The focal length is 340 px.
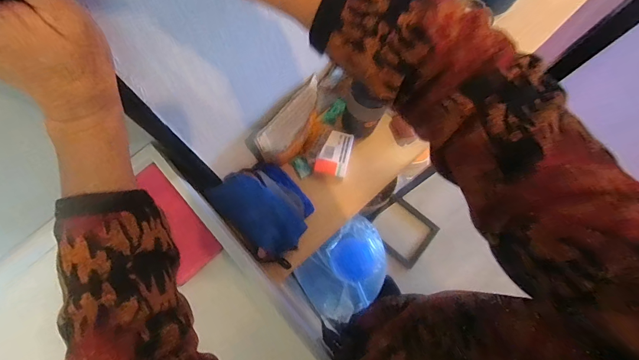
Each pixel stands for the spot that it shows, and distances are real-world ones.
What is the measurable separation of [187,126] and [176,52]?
0.113m

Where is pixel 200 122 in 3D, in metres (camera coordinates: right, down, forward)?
(-0.142, -0.068, 0.393)

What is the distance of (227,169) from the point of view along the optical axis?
1.945ft

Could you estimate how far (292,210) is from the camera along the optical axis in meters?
0.575

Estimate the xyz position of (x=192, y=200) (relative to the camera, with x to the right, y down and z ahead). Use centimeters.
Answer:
(-17.6, 2.7, 45.9)

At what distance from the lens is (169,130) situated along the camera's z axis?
1.160ft

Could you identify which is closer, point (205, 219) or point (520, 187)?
point (520, 187)

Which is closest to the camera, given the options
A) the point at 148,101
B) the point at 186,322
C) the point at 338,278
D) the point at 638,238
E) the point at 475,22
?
the point at 638,238

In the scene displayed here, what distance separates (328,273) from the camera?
82.4 cm

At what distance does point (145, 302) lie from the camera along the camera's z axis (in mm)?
234

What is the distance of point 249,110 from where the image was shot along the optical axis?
1.508 ft

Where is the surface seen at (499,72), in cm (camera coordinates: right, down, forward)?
(11.0, -6.7, 21.4)

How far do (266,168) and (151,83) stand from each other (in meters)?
0.343

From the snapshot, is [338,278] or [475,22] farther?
[338,278]

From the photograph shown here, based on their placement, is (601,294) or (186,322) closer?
(601,294)

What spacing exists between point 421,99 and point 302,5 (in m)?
0.099

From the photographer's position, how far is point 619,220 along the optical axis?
0.606ft

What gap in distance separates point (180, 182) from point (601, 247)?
43.5cm

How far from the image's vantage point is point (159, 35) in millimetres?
254

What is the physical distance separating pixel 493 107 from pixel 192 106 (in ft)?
0.928

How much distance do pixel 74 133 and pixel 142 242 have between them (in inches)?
3.32

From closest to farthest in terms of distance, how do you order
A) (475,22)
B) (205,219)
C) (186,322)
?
(475,22)
(186,322)
(205,219)

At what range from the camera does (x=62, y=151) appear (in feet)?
0.716
